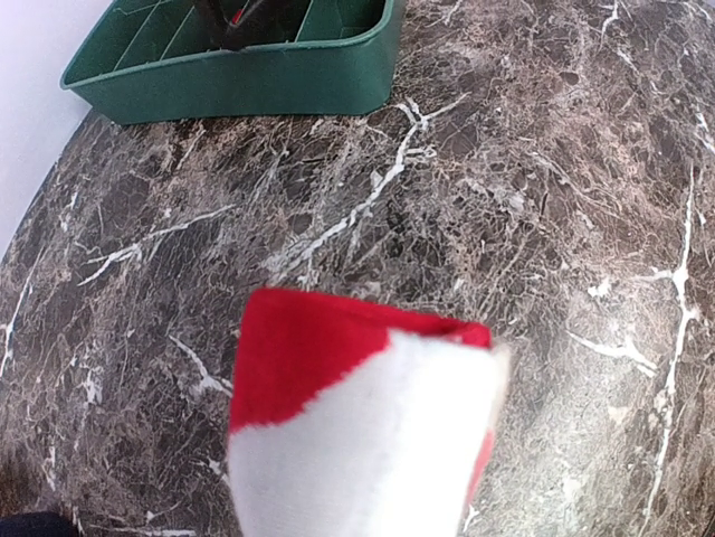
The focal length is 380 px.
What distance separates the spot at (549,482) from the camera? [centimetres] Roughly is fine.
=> 7 centimetres
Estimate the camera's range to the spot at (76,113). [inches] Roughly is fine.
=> 14 inches
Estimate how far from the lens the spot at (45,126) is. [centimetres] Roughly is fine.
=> 33 centimetres
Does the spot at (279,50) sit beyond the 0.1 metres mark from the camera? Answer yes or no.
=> Yes
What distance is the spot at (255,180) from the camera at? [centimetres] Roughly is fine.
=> 28 centimetres
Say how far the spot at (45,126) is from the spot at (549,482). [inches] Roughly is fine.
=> 21 inches
